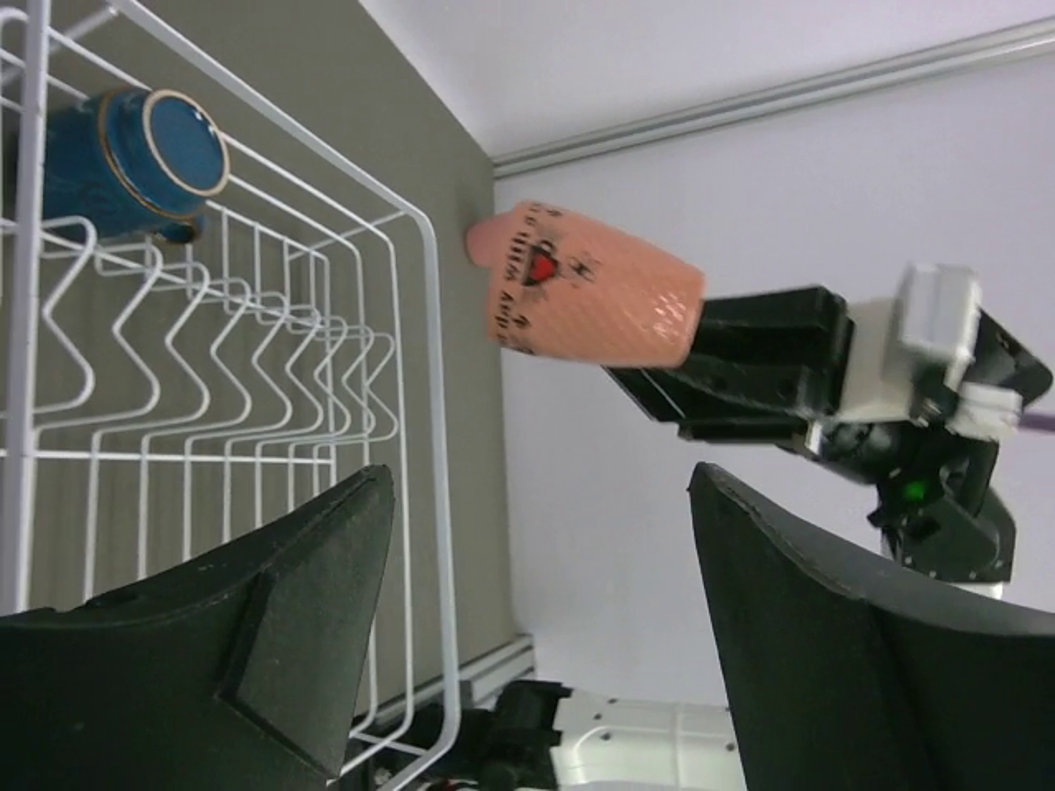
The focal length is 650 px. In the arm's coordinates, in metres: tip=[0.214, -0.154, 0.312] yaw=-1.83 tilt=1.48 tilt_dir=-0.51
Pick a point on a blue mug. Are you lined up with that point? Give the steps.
Blue mug: pixel (137, 160)
Spot straight below the gripper: (4, 537)
Error right in the picture ~ 0.005 m
Error up in the picture ~ 0.175 m
Picture right, in the arm's axes = (cos(yaw), sin(yaw)) = (cos(-1.83), sin(-1.83)) = (-0.256, -0.967)
Picture up, in the arm's axes = (-sin(yaw), cos(yaw)) = (0.967, -0.256)
Move = error right * picture right + error up * picture up = 0.005 * (-0.256, -0.967) + 0.175 * (0.967, -0.256) = (0.168, -0.050) m
Target = tip + move = (0.214, -0.154) + (0.168, -0.050) = (0.382, -0.204) m
Distance to move = sqrt(0.168**2 + (-0.050)**2) = 0.175 m
Lined up (within 0.02 m)? 0.175 >= 0.02, so no
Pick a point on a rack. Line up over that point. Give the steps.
Rack: pixel (200, 386)
Spot straight below the gripper: (4, 537)
Error right in the picture ~ 0.131 m
Error up in the picture ~ 0.130 m
Picture right, in the arm's axes = (cos(yaw), sin(yaw)) = (cos(-1.83), sin(-1.83)) = (-0.256, -0.967)
Picture up, in the arm's axes = (-sin(yaw), cos(yaw)) = (0.967, -0.256)
Move = error right * picture right + error up * picture up = 0.131 * (-0.256, -0.967) + 0.130 * (0.967, -0.256) = (0.092, -0.160) m
Target = tip + move = (0.214, -0.154) + (0.092, -0.160) = (0.306, -0.314) m
Distance to move = sqrt(0.092**2 + (-0.160)**2) = 0.185 m
Lined up before moving (within 0.02 m)? 0.185 >= 0.02, so no
